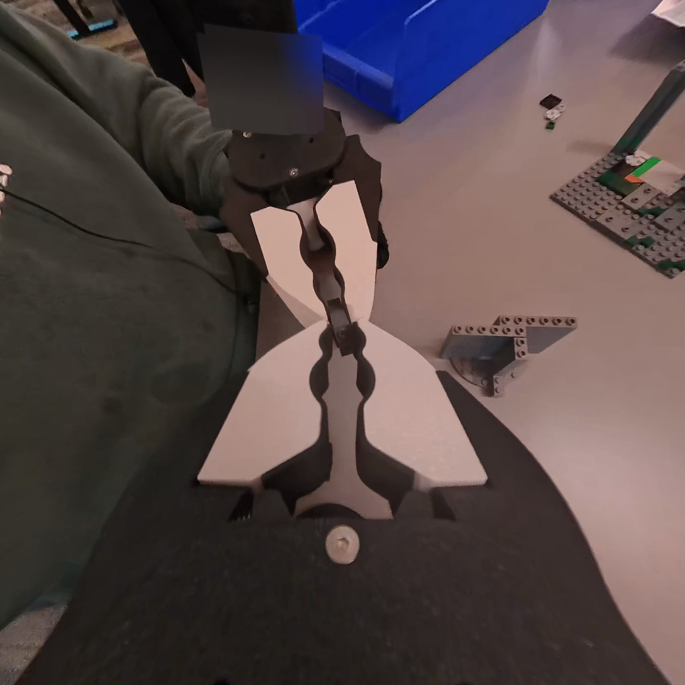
[INFO] the spot at pixel (91,114) distance to camera: 27.0cm
[INFO] farther target (the spot at pixel (254,383), the spot at pixel (398,160)): the spot at pixel (398,160)
[INFO] the spot at pixel (1,196) camera depth: 16.9cm
[INFO] the spot at pixel (351,349) z distance from camera: 14.9cm
[INFO] the grey baseplate build at (611,207) distance from viewpoint: 27.8cm
[INFO] the spot at pixel (405,44) distance from viewpoint: 28.7cm
[INFO] true distance the grey baseplate build at (611,207) to the spot at pixel (1,196): 47.6cm
[INFO] distance the spot at pixel (351,349) to the spot at pixel (405,44): 33.7cm
